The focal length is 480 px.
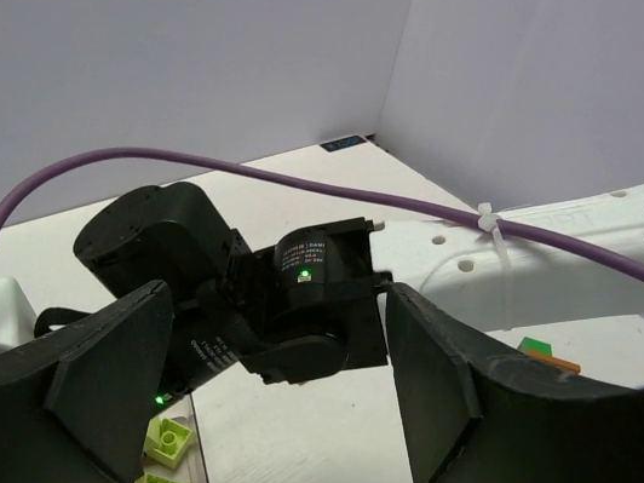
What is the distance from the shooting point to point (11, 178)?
596 mm

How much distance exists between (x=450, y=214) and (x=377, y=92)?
0.79 m

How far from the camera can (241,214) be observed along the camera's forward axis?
74.1 cm

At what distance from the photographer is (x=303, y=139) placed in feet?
3.05

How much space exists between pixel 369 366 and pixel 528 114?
696 millimetres

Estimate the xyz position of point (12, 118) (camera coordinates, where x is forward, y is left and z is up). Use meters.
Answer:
(0.555, 0.379, 0.151)

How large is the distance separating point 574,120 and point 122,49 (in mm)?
677

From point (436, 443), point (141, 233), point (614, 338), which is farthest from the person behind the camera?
point (614, 338)

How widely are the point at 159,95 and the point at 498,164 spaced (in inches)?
23.60

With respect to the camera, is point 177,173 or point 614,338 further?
point 177,173

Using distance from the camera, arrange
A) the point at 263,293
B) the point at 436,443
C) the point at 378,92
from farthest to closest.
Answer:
1. the point at 378,92
2. the point at 263,293
3. the point at 436,443

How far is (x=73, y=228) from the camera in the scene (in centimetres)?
64.7

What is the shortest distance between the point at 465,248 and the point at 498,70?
692 millimetres

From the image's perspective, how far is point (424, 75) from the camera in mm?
944

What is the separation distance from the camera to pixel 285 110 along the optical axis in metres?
0.85

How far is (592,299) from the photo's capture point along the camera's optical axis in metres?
0.24

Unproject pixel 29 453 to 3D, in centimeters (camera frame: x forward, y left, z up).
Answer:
(6.8, 4.4, -3.2)

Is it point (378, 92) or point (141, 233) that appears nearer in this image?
point (141, 233)

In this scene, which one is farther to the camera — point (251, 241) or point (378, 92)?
point (378, 92)

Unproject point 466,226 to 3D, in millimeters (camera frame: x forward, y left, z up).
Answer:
(260, -77, 8)

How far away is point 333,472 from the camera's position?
45.9cm

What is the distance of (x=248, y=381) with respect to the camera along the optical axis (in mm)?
517

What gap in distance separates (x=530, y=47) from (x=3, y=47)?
0.75 m
